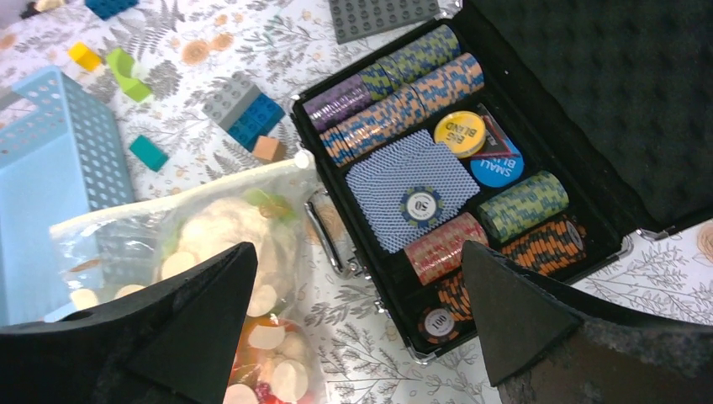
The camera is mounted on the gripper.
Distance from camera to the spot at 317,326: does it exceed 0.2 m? yes
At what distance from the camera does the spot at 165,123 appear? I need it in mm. 471 mm
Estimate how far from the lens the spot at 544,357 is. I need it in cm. 8.5 cm
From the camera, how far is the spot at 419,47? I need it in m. 0.373 m
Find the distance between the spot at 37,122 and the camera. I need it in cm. 46.4 cm
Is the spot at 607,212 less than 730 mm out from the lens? yes
